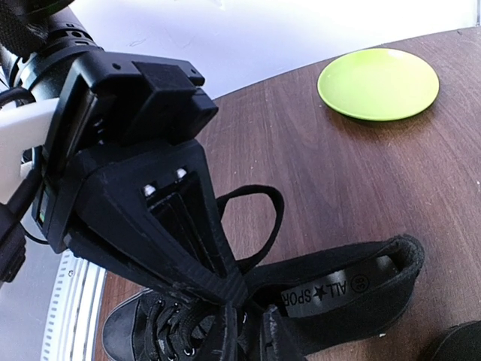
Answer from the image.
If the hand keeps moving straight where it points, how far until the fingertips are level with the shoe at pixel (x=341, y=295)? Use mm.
Approx. 44 mm.

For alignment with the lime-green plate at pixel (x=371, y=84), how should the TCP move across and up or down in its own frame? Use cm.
Move 15.6 cm right and 8.4 cm up.

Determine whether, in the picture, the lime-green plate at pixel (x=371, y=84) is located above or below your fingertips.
In the picture, the lime-green plate at pixel (x=371, y=84) is above the fingertips.

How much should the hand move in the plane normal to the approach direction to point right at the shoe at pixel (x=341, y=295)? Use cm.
The gripper should go 6.3 cm right and 4.4 cm down.

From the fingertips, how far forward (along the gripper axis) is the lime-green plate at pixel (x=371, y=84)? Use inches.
Looks like 9.4 in.

